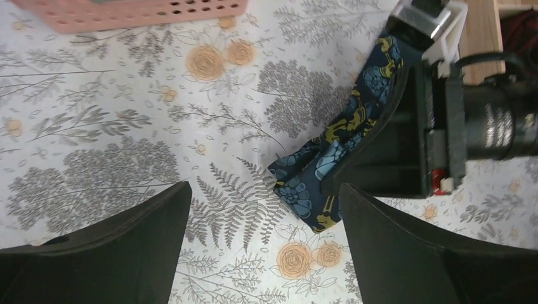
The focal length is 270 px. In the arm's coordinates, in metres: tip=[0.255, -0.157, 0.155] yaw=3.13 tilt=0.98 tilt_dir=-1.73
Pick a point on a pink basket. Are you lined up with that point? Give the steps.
Pink basket: at (73, 16)
Going straight down, the gripper lands at: (239, 184)
Error right in the image: about -0.153 m
Error up in the image: about 0.151 m
Image right, in the arm's axes = (cos(yaw), sin(yaw)) = (cos(3.13), sin(3.13)) = (-1.000, 0.012)
Image up, in the arm's axes = (-sin(yaw), cos(yaw)) = (-0.012, -1.000)
Move = error right * image right + error up * image up = -0.153 * (-1.000, 0.012) + 0.151 * (-0.012, -1.000) = (0.151, -0.153) m
Target = tip + move = (0.255, -0.157) + (0.151, -0.153) = (0.406, -0.310) m
Distance to move = sqrt(0.151^2 + (-0.153)^2) = 0.215 m
Lined up (within 0.02 m)? 0.215 >= 0.02, so no
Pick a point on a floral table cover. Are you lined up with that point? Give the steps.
Floral table cover: at (144, 107)
Going straight down, the gripper lands at: (239, 184)
Error right in the image: about -0.099 m
Error up in the image: about 0.080 m
Image right, in the arm's axes = (cos(yaw), sin(yaw)) = (cos(3.13), sin(3.13)) = (-1.000, 0.012)
Image up, in the arm's axes = (-sin(yaw), cos(yaw)) = (-0.012, -1.000)
Move = error right * image right + error up * image up = -0.099 * (-1.000, 0.012) + 0.080 * (-0.012, -1.000) = (0.098, -0.081) m
Target = tip + move = (0.255, -0.157) + (0.098, -0.081) = (0.353, -0.238) m
Distance to move = sqrt(0.098^2 + (-0.081)^2) = 0.127 m
Lined up (within 0.02 m)? 0.127 >= 0.02, so no
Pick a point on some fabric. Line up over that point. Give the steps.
Fabric: at (299, 170)
Going straight down, the gripper lands at: (239, 184)
Error right in the image: about 0.055 m
Error up in the image: about 0.015 m
Image right, in the arm's axes = (cos(yaw), sin(yaw)) = (cos(3.13), sin(3.13)) = (-1.000, 0.012)
Image up, in the arm's axes = (-sin(yaw), cos(yaw)) = (-0.012, -1.000)
Move = error right * image right + error up * image up = 0.055 * (-1.000, 0.012) + 0.015 * (-0.012, -1.000) = (-0.055, -0.014) m
Target = tip + move = (0.255, -0.157) + (-0.055, -0.014) = (0.200, -0.171) m
Distance to move = sqrt((-0.055)^2 + (-0.014)^2) = 0.057 m
Lined up to begin with (within 0.02 m)? 0.057 >= 0.02, so no
